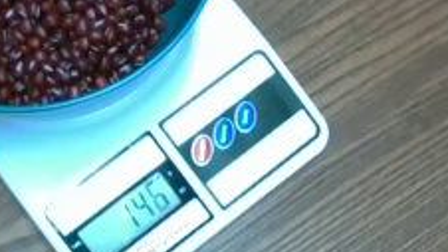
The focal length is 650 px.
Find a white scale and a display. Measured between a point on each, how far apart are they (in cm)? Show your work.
White scale: pixel (133, 171), depth ≈ 32.9 cm
Display: pixel (133, 213), depth ≈ 33.0 cm
Difference in the image plane ≈ 2.1 cm
Depth difference = 33.0 - 32.9 = 0.1 cm
Straight-line distance = √(difference in the image plane² + depth difference²) = √(2.1² + 0.1²) = 2.1 cm
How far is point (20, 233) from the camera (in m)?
0.34
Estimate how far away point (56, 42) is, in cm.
29.7
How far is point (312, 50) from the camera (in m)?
0.36
